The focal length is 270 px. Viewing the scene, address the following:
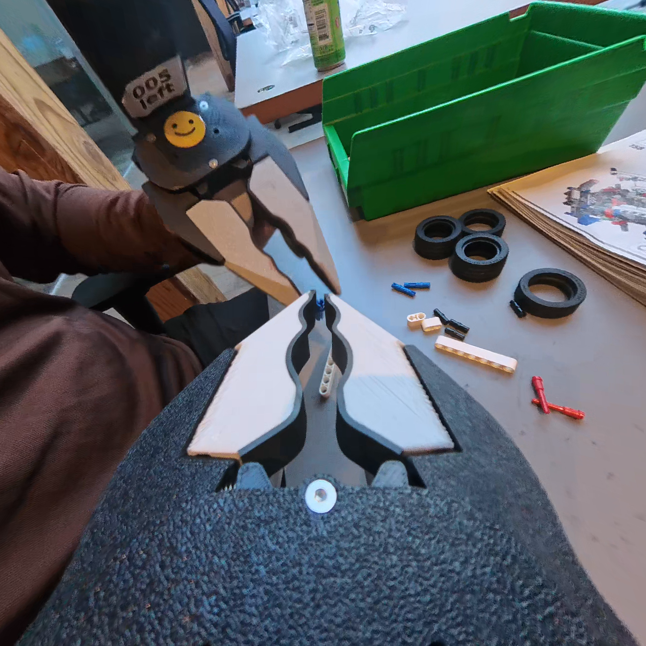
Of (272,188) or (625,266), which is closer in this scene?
(272,188)

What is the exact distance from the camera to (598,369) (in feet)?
0.602

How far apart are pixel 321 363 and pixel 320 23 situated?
55.6cm

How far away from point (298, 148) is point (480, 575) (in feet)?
1.971

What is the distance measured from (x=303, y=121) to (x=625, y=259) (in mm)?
2775

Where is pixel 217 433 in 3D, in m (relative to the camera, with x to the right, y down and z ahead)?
(-0.026, 0.027, 0.067)

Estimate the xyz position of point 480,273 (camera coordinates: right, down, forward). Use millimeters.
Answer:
(138, -44, 236)

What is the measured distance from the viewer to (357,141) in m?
0.252

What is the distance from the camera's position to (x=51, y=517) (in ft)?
0.611

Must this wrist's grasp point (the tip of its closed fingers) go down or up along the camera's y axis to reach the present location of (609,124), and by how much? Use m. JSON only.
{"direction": "up", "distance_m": 0.189}

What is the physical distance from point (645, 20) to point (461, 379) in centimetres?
36.2

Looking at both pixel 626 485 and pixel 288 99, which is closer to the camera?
pixel 626 485

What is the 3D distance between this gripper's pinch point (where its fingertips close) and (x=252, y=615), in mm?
128

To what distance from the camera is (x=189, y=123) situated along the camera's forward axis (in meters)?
0.175

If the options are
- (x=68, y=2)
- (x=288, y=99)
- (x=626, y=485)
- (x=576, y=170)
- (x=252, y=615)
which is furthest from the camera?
(x=288, y=99)

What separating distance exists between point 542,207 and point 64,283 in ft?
8.313

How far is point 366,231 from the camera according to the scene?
32.7 cm

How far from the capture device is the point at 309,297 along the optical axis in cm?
12.9

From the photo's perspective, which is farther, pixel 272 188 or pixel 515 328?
pixel 515 328

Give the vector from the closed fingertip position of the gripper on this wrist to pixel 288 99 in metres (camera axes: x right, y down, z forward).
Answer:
(-0.059, -0.375, 0.319)

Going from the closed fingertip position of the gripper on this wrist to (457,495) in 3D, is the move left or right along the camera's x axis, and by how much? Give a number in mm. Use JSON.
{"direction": "right", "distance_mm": 28}

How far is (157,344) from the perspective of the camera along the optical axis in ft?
1.058

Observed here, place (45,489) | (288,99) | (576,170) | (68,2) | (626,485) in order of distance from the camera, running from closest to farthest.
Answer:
1. (68,2)
2. (626,485)
3. (45,489)
4. (576,170)
5. (288,99)

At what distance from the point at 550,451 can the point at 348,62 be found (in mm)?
638

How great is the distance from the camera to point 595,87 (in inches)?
9.62

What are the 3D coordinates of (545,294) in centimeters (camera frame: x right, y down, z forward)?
(18.4, -2.3, 22.4)

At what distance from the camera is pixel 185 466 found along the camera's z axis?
60mm
